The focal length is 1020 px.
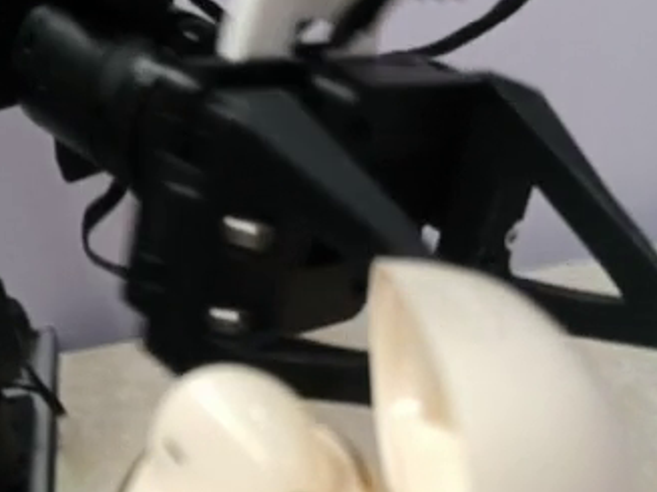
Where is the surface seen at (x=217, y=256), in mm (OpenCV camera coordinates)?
(-24, 2, 218)

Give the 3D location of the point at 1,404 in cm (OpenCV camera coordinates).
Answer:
(-20.0, 9.9, 60.9)

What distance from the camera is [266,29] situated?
0.24 metres

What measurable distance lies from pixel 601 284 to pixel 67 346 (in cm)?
44.7

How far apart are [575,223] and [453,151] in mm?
40

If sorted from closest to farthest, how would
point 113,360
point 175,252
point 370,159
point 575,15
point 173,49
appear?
point 175,252 → point 370,159 → point 173,49 → point 113,360 → point 575,15

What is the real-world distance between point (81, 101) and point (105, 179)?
52.2 cm

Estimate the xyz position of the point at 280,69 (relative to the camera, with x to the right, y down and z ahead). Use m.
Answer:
(-0.012, -0.043, 0.247)

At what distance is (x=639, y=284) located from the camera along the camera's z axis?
248mm

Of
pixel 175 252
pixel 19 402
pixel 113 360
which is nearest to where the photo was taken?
pixel 175 252

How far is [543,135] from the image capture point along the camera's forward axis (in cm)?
26.3

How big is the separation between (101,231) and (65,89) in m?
0.53

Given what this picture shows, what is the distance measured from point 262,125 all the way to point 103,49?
0.10 m

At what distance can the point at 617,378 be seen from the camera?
2.299ft

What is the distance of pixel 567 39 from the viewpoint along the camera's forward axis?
85.0 cm

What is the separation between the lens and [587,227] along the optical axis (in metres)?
0.26

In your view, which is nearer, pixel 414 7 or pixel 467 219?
pixel 467 219

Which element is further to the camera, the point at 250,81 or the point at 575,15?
the point at 575,15

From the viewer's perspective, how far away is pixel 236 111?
206 millimetres

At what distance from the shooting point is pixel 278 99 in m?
0.21

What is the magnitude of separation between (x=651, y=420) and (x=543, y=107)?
1.416 ft

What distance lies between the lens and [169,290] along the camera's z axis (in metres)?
0.23

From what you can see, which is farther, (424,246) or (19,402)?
(19,402)
